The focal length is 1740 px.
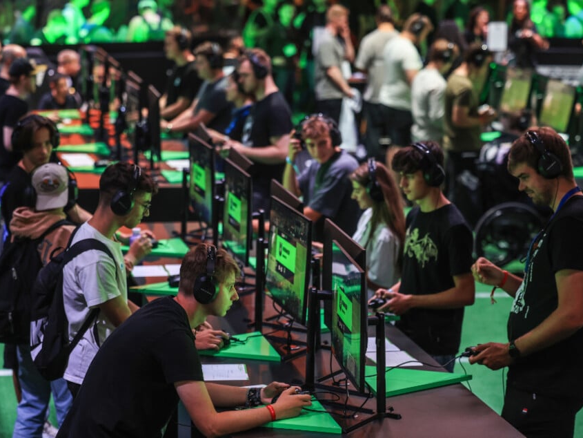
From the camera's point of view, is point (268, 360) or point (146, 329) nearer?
point (146, 329)

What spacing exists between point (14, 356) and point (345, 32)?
12460 mm

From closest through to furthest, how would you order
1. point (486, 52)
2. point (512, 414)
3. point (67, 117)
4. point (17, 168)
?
1. point (512, 414)
2. point (17, 168)
3. point (486, 52)
4. point (67, 117)

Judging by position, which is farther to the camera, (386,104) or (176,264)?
(386,104)

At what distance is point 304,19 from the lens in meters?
25.9

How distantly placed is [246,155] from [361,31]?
1680cm

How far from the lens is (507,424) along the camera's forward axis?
6.23 meters

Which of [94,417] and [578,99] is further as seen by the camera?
[578,99]

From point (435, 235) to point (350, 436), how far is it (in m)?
1.84

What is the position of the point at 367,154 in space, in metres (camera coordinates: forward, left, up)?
(19.23, -0.84, 0.71)

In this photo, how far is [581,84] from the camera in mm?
18800

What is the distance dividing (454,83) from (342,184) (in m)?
4.90

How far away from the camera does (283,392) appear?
630 centimetres

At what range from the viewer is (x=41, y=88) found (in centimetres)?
1952

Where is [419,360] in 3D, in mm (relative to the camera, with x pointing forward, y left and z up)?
(7300, -535, -591)

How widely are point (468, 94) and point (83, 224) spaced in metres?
8.23

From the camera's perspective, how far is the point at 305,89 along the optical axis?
2560 centimetres

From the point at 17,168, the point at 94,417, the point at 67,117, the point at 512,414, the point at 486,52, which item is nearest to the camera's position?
the point at 94,417

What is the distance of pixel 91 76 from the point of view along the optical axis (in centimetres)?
1729

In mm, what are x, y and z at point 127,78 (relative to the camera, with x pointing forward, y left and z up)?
(14961, 1409, 1205)

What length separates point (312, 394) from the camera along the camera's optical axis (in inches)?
262

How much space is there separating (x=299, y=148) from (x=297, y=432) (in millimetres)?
5313

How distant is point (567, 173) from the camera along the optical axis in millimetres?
6448
